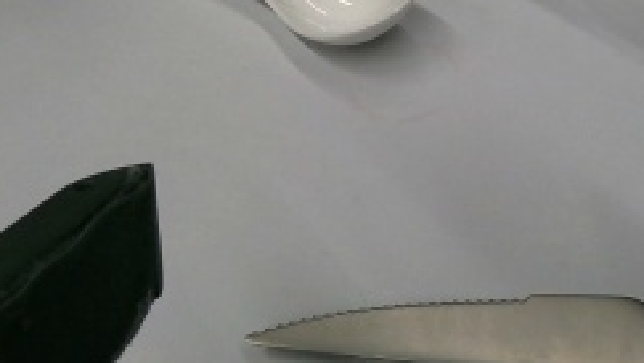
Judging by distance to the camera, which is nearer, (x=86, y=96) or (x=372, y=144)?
(x=372, y=144)

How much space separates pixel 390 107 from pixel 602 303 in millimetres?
90

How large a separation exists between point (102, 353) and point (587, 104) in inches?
6.33

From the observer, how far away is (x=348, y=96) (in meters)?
0.199

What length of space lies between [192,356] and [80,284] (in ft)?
0.309

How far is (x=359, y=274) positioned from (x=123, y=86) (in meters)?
0.123

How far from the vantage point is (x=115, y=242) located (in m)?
0.071

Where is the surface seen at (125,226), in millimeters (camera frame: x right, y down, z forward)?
(-23, 5, 72)

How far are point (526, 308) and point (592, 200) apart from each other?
0.131 feet

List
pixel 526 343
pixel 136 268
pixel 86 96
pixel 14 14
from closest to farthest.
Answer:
1. pixel 136 268
2. pixel 526 343
3. pixel 86 96
4. pixel 14 14

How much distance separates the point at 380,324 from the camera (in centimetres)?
14.8

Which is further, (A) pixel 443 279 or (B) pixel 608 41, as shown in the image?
(B) pixel 608 41

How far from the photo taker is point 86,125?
214 mm

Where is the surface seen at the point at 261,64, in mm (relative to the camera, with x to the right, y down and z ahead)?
(-22, -44, 217)

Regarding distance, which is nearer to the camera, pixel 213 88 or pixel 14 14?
pixel 213 88

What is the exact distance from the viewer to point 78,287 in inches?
2.60

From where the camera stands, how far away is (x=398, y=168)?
17.7cm

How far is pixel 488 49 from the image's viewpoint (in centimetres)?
20.1

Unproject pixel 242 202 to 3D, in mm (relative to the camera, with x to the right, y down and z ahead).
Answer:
(-24, 6, 180)

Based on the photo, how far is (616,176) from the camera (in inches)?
6.35

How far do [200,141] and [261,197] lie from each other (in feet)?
0.114

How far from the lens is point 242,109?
0.204 metres

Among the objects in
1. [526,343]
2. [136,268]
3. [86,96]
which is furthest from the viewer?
[86,96]
